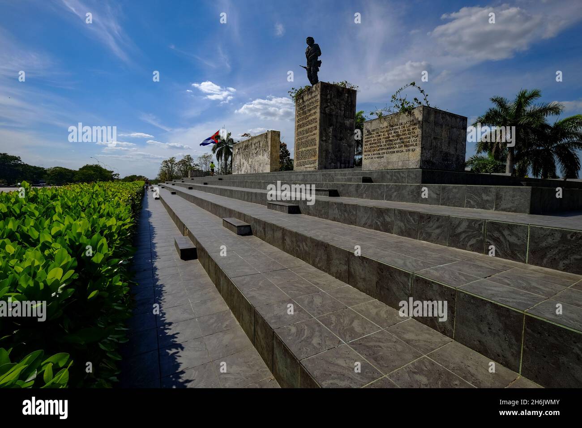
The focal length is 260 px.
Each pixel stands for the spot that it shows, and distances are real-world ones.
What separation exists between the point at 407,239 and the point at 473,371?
2232 millimetres

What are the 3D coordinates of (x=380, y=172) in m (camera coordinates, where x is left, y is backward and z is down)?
(-2.50, -7.28, -1.17)

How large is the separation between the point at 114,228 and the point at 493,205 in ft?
16.8

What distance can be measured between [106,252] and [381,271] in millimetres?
2446

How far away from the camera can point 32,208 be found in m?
3.22

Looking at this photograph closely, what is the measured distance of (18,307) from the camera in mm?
1168

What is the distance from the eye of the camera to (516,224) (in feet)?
8.82

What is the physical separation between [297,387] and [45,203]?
488 cm

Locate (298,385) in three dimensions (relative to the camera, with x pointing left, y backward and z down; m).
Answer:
(-0.05, -1.88, 1.24)

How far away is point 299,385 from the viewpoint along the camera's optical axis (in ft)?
6.13

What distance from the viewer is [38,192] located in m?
5.41

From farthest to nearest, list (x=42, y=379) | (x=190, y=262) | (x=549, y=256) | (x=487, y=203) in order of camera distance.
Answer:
(x=190, y=262)
(x=487, y=203)
(x=549, y=256)
(x=42, y=379)

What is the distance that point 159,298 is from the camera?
3869 millimetres

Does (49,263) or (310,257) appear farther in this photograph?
(310,257)

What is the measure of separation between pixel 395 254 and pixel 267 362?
1.78m

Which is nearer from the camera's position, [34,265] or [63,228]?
[34,265]

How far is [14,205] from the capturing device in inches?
137

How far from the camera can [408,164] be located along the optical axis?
24.1 ft

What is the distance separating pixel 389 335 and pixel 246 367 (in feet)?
4.31

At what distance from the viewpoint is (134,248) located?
3.03 m

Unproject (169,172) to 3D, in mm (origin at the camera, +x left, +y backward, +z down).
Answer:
(26727, -57406, -9140)
